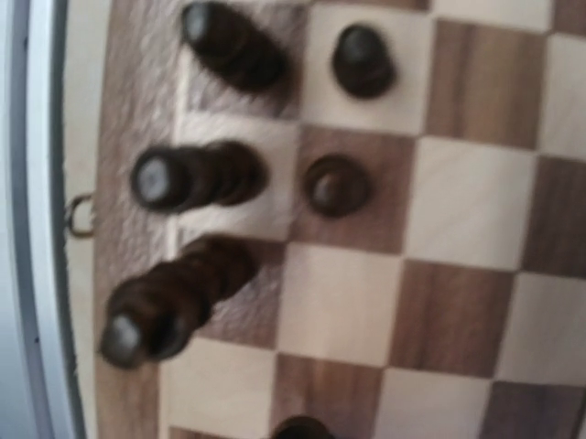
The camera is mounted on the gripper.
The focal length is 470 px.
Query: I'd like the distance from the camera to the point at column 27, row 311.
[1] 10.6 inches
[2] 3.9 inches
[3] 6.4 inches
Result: [3] 6.4 inches
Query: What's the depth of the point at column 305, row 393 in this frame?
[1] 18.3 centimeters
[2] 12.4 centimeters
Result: [2] 12.4 centimeters
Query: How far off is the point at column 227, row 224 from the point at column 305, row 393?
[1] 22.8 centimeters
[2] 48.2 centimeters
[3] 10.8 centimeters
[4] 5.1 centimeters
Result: [4] 5.1 centimeters
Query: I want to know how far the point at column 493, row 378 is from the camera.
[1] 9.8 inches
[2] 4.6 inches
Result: [2] 4.6 inches
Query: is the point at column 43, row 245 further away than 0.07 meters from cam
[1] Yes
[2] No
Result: [1] Yes
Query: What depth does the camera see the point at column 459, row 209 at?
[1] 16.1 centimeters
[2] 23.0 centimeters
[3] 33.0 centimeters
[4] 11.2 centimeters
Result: [4] 11.2 centimeters
